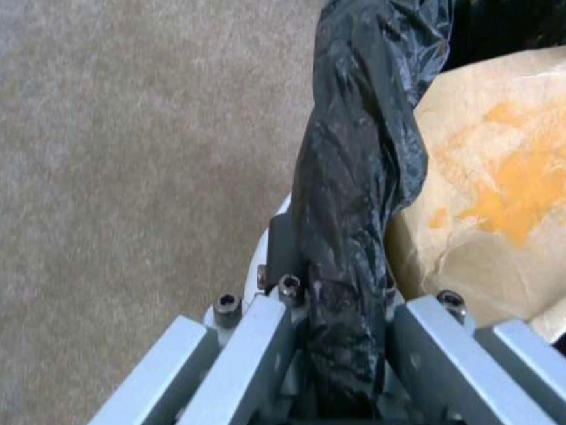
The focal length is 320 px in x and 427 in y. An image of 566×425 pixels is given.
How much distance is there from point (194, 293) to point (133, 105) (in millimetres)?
195

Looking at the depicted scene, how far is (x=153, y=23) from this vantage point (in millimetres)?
440

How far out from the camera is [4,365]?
0.990ft

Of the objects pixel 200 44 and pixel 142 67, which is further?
pixel 200 44

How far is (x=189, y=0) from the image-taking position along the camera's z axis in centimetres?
46.8

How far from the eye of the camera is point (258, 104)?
471mm

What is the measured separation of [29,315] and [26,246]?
0.176 ft

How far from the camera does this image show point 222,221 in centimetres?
41.1

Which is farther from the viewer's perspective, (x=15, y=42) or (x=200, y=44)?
(x=200, y=44)

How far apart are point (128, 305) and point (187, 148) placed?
0.160 m

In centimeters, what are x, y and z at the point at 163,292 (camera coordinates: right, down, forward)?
(-13.7, 6.9, 36.7)

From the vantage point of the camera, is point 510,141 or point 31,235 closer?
point 510,141

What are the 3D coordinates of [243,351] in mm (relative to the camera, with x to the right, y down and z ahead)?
(-9, 25, 75)

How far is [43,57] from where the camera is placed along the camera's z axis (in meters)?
0.377

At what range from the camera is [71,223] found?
0.348 metres

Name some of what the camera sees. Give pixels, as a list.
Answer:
- black bag (365, 104)
- brown paper bag (516, 189)

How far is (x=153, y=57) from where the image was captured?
16.86 inches

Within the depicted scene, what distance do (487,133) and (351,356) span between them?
106mm
